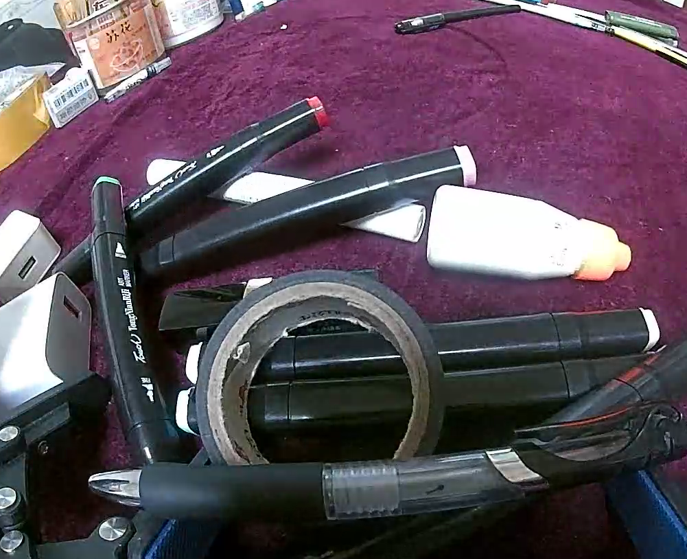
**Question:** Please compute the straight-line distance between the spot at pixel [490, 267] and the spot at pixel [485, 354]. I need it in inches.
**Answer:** Approximately 1.2 in.

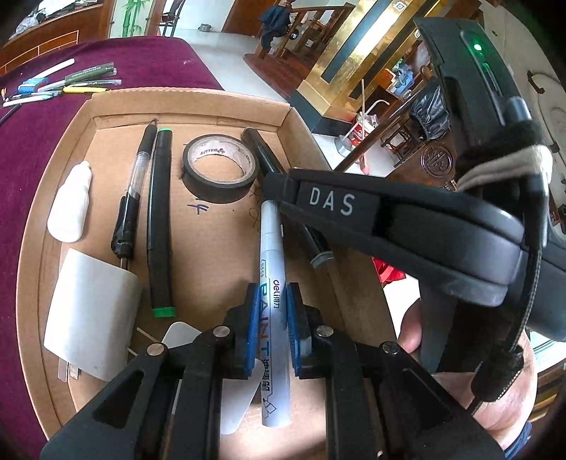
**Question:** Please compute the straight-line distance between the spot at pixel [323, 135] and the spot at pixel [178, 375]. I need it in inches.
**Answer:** Approximately 85.6 in.

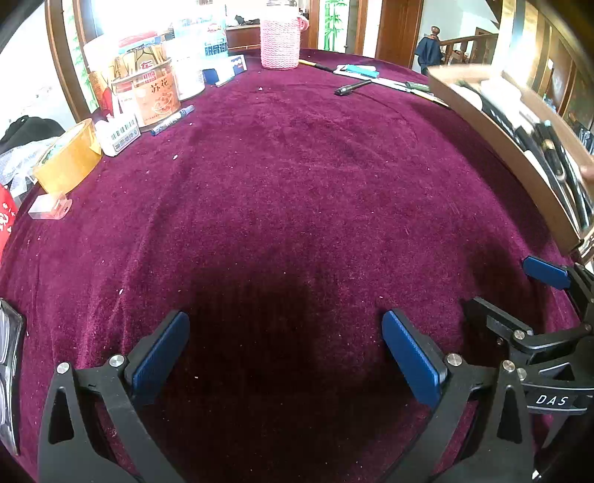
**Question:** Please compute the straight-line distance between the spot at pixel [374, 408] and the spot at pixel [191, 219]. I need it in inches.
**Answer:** Approximately 6.2 in.

